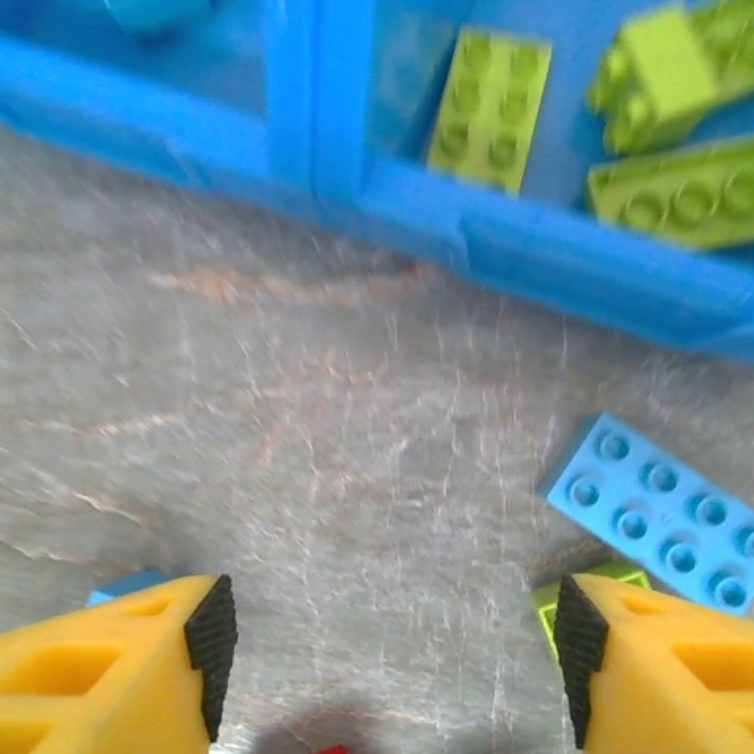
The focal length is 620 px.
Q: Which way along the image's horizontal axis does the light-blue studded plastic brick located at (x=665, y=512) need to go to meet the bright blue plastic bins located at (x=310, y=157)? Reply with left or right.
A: Left.
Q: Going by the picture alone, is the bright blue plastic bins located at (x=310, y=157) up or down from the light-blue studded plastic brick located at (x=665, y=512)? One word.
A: Up.
